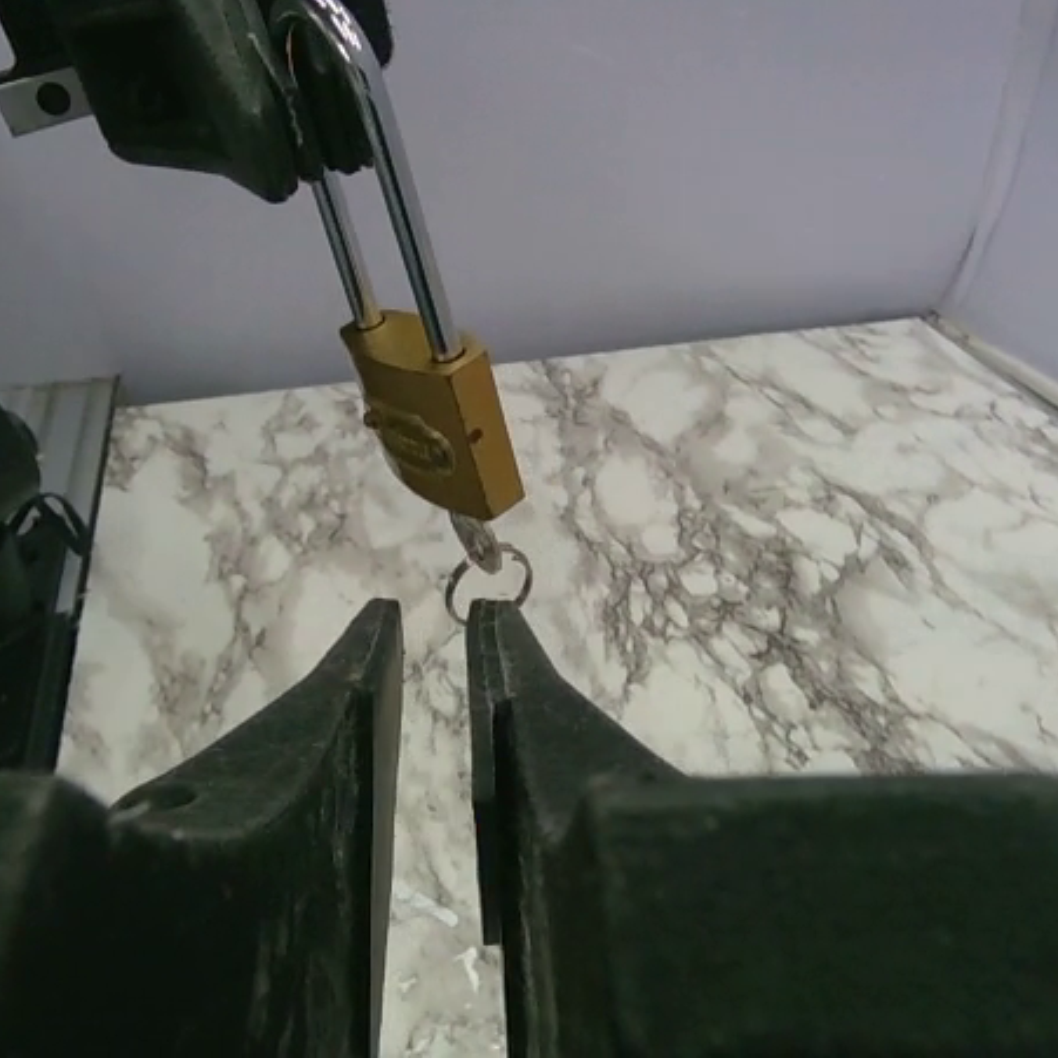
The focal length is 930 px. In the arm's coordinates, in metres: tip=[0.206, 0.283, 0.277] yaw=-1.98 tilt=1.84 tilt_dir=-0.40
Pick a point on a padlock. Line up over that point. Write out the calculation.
Padlock: at (425, 378)
Going straight down, the gripper lands at: (438, 612)
Offset right in the image ≈ -0.002 m
Offset up in the image ≈ 0.005 m
Image right, in the arm's axes = (cos(yaw), sin(yaw)) = (cos(-1.98), sin(-1.98)) = (-0.398, -0.917)
Image up, in the arm's axes = (-sin(yaw), cos(yaw)) = (0.917, -0.398)
Move = offset right × image right + offset up × image up = -0.002 × (-0.398, -0.917) + 0.005 × (0.917, -0.398) = (0.005, 0.000) m
Goal = tip + move = (0.206, 0.283) + (0.005, 0.000) = (0.211, 0.283) m
Distance to move = √(0.005² + 0.000²) = 0.005 m
Lined up already (within 0.02 m)? 0.005 < 0.02, so yes
